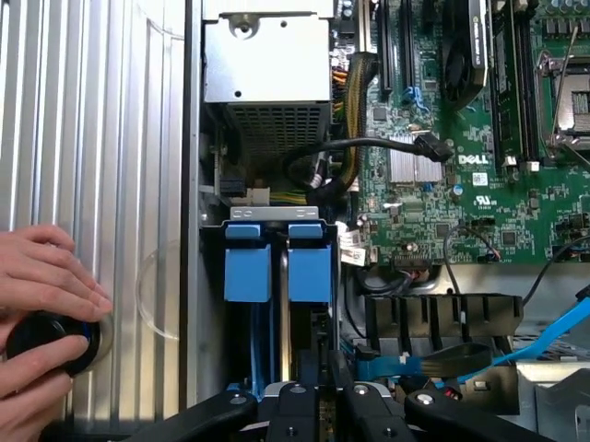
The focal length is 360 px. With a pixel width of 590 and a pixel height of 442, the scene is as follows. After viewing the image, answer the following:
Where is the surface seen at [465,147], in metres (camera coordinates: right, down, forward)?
(0.155, -0.071, 0.328)

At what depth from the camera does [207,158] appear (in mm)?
193

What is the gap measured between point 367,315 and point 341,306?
0.213 ft

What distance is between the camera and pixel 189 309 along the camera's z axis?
16.6 centimetres

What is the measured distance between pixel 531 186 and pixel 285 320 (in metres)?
0.27

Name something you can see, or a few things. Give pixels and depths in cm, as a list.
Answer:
- ribbed metal panel [120,184]: 35.2 cm
- black knob [35,333]: 28.4 cm
- disk [309,272]: 18.1 cm

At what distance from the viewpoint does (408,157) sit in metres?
0.32

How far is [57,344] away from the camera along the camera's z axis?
274 millimetres

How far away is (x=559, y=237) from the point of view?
320 millimetres

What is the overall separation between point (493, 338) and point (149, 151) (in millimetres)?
333

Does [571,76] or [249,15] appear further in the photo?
[571,76]

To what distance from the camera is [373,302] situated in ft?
0.80

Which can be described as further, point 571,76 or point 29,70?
point 29,70

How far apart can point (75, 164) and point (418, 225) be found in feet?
1.09

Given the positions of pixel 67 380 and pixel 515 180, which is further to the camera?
pixel 515 180

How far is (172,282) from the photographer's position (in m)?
0.34

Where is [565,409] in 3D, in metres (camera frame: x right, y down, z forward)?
(0.153, 0.104, 0.202)

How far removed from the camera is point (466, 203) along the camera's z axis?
0.32 metres
